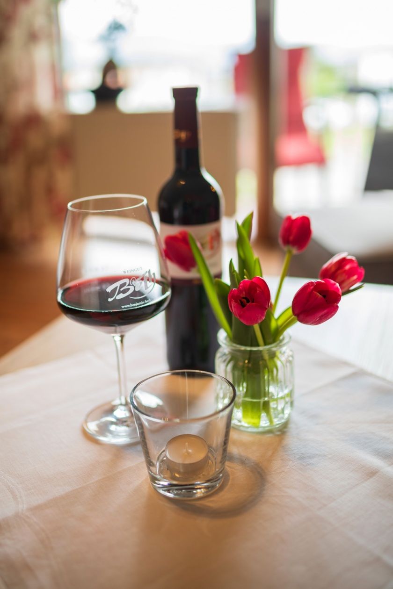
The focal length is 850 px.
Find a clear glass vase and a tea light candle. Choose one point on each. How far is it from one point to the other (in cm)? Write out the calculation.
Clear glass vase: at (258, 382), depth ≈ 77.7 cm
Tea light candle: at (186, 455), depth ≈ 68.8 cm
Difference in the image plane ≈ 8.1 cm
Depth difference = 77.7 - 68.8 = 8.9 cm
Distance = √(difference in the image plane² + depth difference²) = √(8.1² + 8.9²) = 12.0 cm
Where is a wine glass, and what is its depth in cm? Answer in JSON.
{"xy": [112, 286], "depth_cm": 76.1}
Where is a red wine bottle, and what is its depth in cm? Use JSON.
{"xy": [199, 219], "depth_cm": 84.2}
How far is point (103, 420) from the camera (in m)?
0.795
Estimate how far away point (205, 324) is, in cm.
89.2
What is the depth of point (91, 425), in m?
0.789
